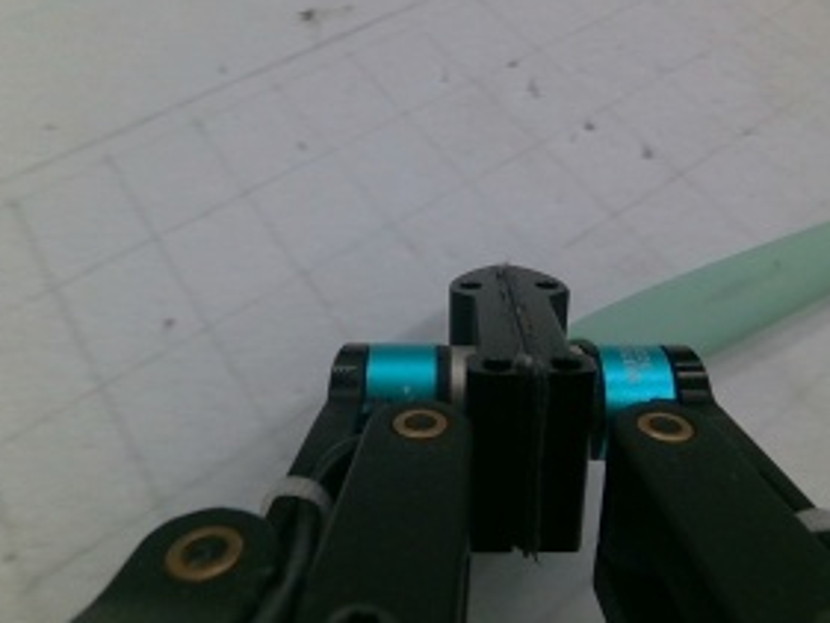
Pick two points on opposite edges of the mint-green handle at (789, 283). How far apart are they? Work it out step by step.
Real size ≈ 1.4 cm
Edges: (773, 244), (799, 307)
Apparent size = √((799 - 773)² + (307 - 244)²) = 68 px
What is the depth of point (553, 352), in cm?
7.3
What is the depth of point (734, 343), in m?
0.117
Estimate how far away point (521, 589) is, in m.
0.095
